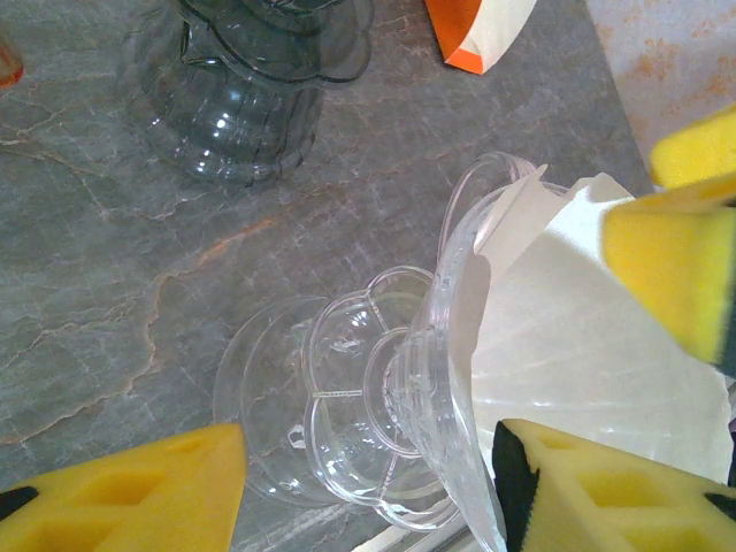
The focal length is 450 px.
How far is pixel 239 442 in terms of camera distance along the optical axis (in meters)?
0.093

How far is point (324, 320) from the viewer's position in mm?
272

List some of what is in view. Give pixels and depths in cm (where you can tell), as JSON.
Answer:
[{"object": "clear dripper", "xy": [345, 426]}, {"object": "coffee filter", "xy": [576, 344], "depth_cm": 15.1}]

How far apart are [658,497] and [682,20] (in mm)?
725

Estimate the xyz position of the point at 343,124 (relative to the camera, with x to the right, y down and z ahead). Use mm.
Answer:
(-13, -108, 319)

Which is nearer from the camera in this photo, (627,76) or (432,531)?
(432,531)

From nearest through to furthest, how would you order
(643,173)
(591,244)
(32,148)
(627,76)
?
(591,244)
(32,148)
(643,173)
(627,76)

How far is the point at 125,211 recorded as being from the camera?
8.94 inches

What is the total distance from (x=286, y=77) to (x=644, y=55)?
64.4 centimetres

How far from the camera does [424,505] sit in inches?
10.95

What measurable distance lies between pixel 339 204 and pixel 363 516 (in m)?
0.191

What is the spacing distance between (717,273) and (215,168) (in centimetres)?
21.6

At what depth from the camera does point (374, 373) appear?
280 mm

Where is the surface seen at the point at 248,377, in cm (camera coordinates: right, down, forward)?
(-6.0, 5.3, 24.0)

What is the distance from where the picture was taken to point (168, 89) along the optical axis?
0.679ft

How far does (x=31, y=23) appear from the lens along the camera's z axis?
225 mm

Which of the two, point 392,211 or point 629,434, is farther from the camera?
point 392,211

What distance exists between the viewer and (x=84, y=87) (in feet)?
0.757
